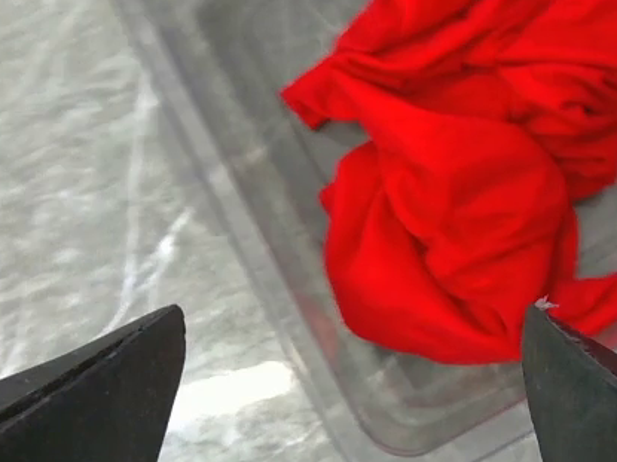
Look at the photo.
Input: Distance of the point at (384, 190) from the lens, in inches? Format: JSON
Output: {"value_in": 14.5}
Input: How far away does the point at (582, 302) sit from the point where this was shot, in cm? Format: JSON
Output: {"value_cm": 32.4}
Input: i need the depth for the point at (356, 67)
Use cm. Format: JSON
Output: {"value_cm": 35.6}
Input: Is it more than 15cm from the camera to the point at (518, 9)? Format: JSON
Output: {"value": true}
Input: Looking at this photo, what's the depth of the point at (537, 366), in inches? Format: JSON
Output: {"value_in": 5.1}
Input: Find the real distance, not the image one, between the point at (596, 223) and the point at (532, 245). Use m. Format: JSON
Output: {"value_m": 0.065}
